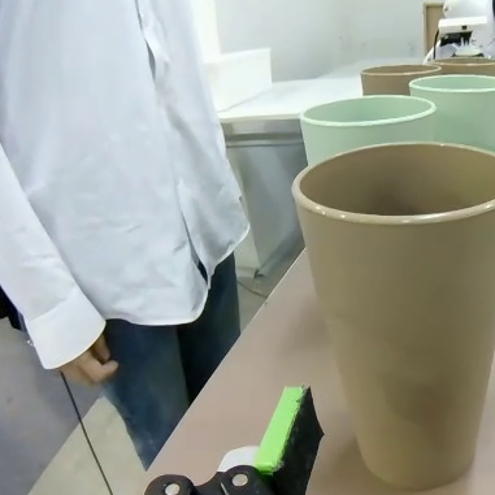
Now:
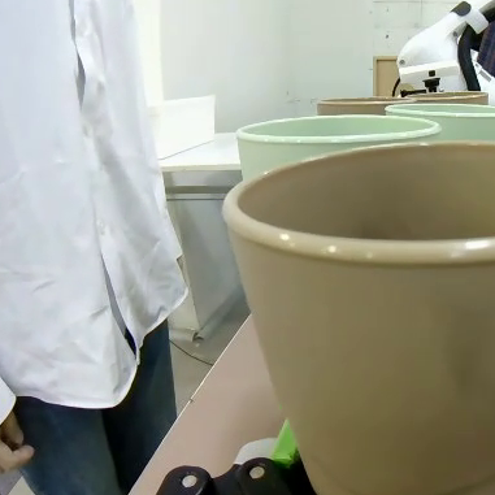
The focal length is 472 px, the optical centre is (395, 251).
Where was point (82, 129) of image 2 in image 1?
[156, 101]
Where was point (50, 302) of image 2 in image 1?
[137, 241]
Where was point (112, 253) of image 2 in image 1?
[186, 200]
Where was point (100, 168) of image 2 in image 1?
[172, 130]
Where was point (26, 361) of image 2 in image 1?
[117, 291]
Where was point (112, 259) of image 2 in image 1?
[186, 204]
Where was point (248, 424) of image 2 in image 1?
[295, 321]
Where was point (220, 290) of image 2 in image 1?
[279, 229]
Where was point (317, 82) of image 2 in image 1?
[370, 26]
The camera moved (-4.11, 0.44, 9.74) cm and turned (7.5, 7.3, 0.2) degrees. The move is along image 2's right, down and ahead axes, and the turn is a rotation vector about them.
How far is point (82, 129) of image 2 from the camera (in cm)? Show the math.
Same point in image 1: (156, 101)
Lens distortion: too large to triangulate
Depth by eye ≈ 38.0 cm
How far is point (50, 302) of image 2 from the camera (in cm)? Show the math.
Same point in image 1: (137, 241)
Lens distortion: too large to triangulate
Depth by eye ≈ 34.9 cm
